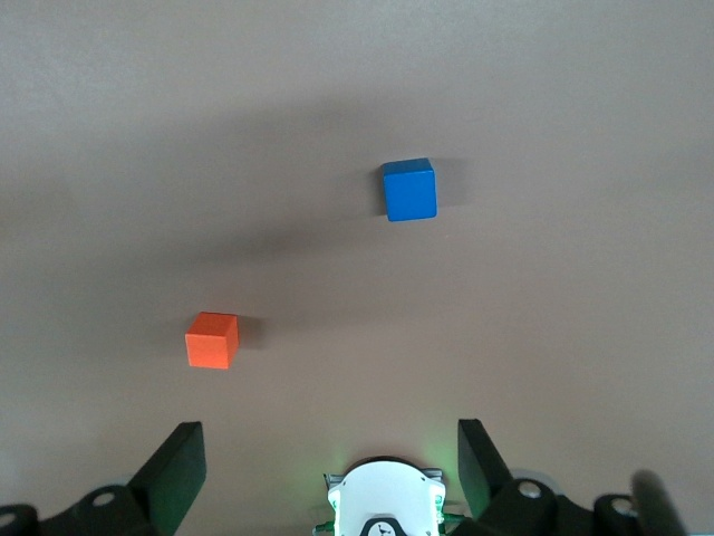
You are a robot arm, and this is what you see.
Operator: Camera-wise, the surface at (92, 449) or the surface at (483, 449), which is closer? Answer in a sentence.
Robot: From the camera's viewpoint, the closer of the surface at (92, 449) and the surface at (483, 449) is the surface at (483, 449).
Operator: What's the camera depth reading for the surface at (272, 413), in inches? Roughly is fine. Answer in a sentence.
Robot: The photo places the surface at (272, 413) at a depth of 25 in.
Operator: How far is the surface at (215, 344) from where the picture was taken, in inches? Roughly is fine. Answer in a sentence.
Robot: The z-distance from the camera to the surface at (215, 344) is 20 in.
Operator: How far off is the surface at (19, 326) from whoever took this picture, in inches? Roughly is fine. Answer in a sentence.
Robot: The surface at (19, 326) appears at a camera distance of 23 in.
Operator: Estimate, in the real 3D scene, the distance from the surface at (483, 449) to the surface at (356, 431). (in inches) Roughly is fine. Answer in a sentence.
Robot: Taking depth into account, the surface at (483, 449) and the surface at (356, 431) are 22 in apart.
